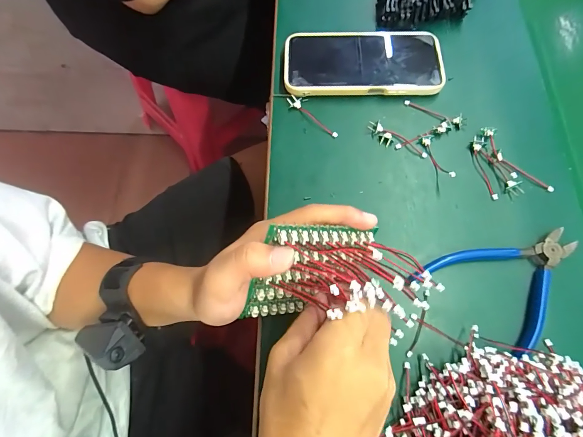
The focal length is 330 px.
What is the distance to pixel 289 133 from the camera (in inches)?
13.67

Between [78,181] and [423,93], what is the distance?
1297 mm

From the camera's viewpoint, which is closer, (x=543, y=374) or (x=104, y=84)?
(x=543, y=374)

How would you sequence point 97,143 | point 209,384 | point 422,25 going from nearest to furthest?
point 422,25 → point 209,384 → point 97,143

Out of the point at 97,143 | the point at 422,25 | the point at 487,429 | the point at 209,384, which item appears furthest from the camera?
the point at 97,143

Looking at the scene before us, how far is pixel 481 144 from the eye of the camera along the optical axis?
13.17 inches

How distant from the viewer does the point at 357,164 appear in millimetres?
337

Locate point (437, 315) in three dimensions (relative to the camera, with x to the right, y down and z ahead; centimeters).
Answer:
(12.5, 8.3, 28.5)

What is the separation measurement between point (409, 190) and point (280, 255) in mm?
183

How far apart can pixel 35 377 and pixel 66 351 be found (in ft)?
0.22

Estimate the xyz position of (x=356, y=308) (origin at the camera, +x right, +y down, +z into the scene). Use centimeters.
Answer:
(3.8, 5.3, 19.4)

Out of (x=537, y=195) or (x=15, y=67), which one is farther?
(x=15, y=67)

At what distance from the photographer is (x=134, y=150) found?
1.22m

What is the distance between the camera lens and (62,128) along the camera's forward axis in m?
1.19

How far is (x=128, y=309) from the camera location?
277 mm

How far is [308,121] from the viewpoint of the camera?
0.36 m

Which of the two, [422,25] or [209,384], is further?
[209,384]

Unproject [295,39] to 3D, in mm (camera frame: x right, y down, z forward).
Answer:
(4, -205, 379)

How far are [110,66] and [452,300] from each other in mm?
1496

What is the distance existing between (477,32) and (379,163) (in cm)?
22.4

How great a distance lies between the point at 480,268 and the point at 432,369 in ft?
0.34

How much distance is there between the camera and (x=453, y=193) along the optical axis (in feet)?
1.06

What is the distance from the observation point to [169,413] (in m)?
0.43
